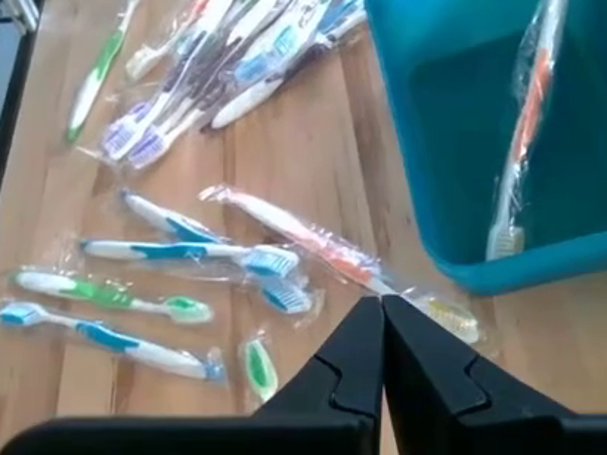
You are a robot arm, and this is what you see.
Compute the norm of the vector from the spot at pixel (463, 113) to the spot at pixel (318, 43). [cm] A rough figure will do.
=> Roughly 12 centimetres.
Compute the norm of the vector from the spot at pixel (579, 244) to the spot at pixel (541, 52). [cm] A rough figure will do.
=> Roughly 12 centimetres.
Compute the norm of the vector from the spot at pixel (489, 318) to the spot at pixel (203, 191). [cm] A rough figure will do.
=> Roughly 20 centimetres.
Given the spot at pixel (548, 266) and the spot at pixel (541, 52), return the one farther from the camera.
=> The spot at pixel (541, 52).
Depth of the spot at pixel (489, 318) from the viewer? [cm] A rough figure will do.
=> Roughly 23 centimetres.
Tell me the distance between the camera and the spot at pixel (318, 43). [cm] A rough figure will do.
=> Roughly 34 centimetres.
Is the gap between the camera and the spot at pixel (203, 191) smaller than 60 centimetres?
=> Yes.
please estimate depth for the spot at pixel (579, 244)
[cm] A rough figure will do.
=> Roughly 16 centimetres.
